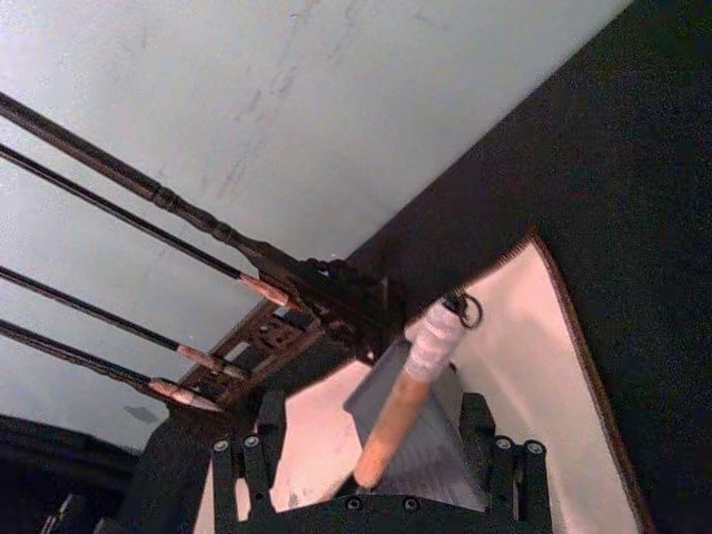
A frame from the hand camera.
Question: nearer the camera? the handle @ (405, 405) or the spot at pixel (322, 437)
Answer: The handle @ (405, 405)

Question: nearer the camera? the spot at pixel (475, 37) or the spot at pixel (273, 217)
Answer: The spot at pixel (475, 37)

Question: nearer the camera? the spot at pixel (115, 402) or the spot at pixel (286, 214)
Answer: The spot at pixel (286, 214)

